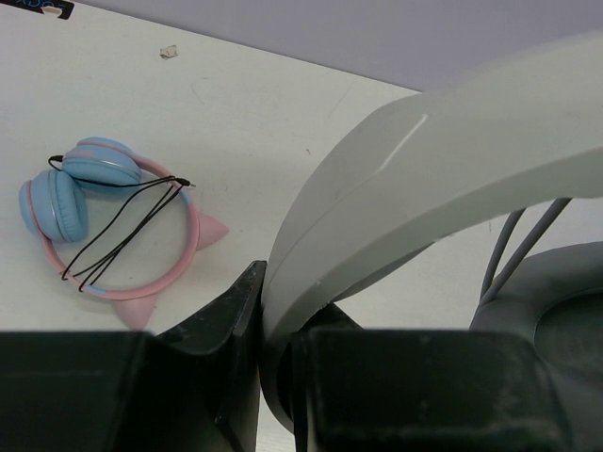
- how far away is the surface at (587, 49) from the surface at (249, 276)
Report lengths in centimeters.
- 10.2 cm.
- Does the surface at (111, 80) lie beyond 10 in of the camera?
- Yes.
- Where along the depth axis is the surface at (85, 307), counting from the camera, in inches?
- 17.4 in.
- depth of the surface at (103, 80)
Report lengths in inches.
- 21.1 in.
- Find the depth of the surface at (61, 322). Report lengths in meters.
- 0.432 m.
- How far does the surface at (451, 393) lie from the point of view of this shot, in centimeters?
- 3.0 cm.
